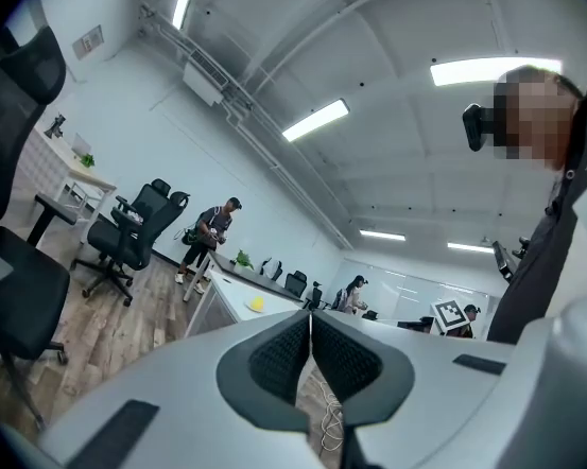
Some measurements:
1. How much distance separates the camera from the point at (392, 301) (cm)? Spell it out.
Three hundred sixty-three centimetres.
2. Let me know whether the point at (429, 297) is farther from the camera than 200 centimetres. Return a boolean.
True
3. How far is the point at (429, 297) to the point at (244, 175) (cm)? Spell it out.
Five hundred twenty-eight centimetres.
4. Check: the point at (402, 178) nearer than 700 centimetres to camera? Return a boolean.
True
5. The point at (390, 175): less than 600 centimetres from camera? Return a boolean.
True
6. Depth comparison between the point at (403, 119) and the point at (244, 175): which is farther?
The point at (244, 175).
7. Tell me how far into the scene the point at (203, 106) sits, measured from the camera. Report lengths in cm. Spell it out.
Two hundred sixty-one centimetres.
